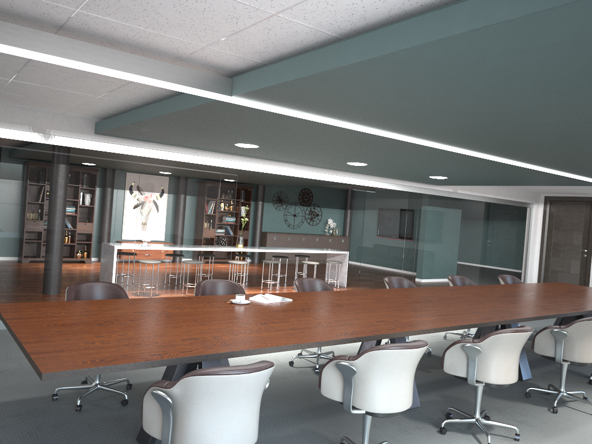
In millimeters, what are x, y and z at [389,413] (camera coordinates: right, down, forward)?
(477, 978, 2617)

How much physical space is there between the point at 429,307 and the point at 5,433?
2962mm

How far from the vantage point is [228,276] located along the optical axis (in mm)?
6582

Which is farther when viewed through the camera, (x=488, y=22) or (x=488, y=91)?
(x=488, y=91)

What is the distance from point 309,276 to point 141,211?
6.03m

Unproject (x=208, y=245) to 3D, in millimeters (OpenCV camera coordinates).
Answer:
(-1090, 291, 6378)

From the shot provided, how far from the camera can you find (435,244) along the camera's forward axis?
905 centimetres

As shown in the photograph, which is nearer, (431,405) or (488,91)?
(488,91)

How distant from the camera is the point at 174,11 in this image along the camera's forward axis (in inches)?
87.2

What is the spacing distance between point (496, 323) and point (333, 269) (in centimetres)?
678

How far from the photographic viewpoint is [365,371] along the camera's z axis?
2566mm

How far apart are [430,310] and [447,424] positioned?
82cm

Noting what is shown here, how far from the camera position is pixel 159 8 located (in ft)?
7.20

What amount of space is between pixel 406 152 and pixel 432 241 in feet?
14.4

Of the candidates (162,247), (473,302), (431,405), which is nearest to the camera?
(431,405)

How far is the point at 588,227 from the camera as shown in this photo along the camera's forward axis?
10.2 m

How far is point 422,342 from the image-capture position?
8.54ft

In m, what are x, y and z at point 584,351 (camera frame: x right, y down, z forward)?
(2.18, 0.98, 3.88)

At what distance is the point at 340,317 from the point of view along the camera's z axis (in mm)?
3369

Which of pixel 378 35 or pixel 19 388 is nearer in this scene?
pixel 378 35

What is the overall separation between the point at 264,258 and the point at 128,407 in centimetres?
1010

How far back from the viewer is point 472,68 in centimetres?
218

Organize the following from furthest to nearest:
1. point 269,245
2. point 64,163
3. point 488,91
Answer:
point 269,245 → point 64,163 → point 488,91
